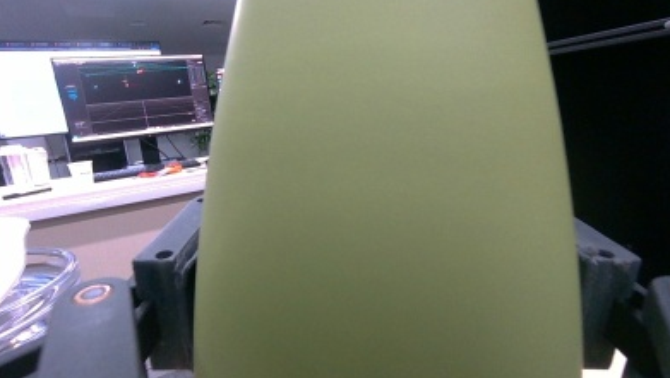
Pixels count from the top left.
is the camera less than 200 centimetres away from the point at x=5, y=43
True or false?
False
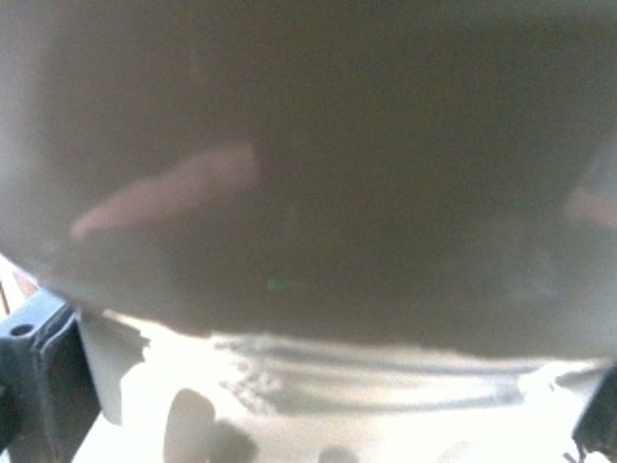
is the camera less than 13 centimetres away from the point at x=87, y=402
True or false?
True
